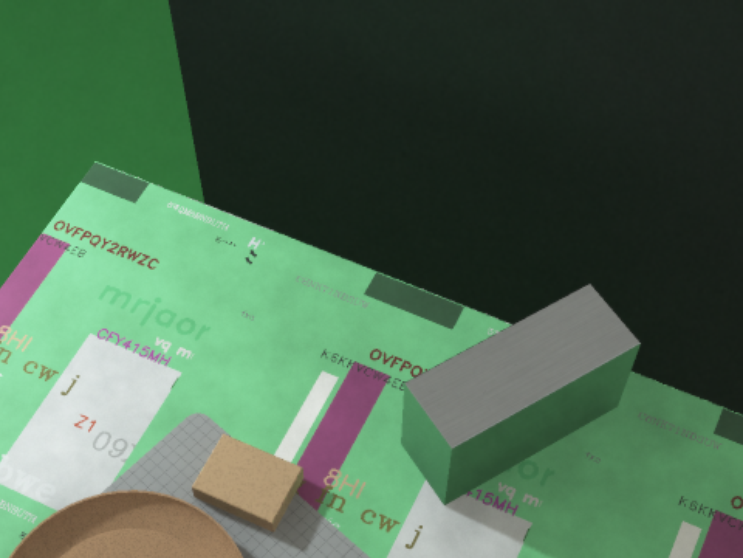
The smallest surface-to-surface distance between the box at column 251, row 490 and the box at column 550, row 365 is 7.9 cm.
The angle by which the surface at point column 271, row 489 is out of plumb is 90°.
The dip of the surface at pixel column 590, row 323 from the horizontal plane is 0°.
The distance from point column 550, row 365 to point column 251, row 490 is 23.6 cm.
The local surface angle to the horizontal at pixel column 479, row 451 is 90°.
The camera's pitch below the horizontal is 56°.
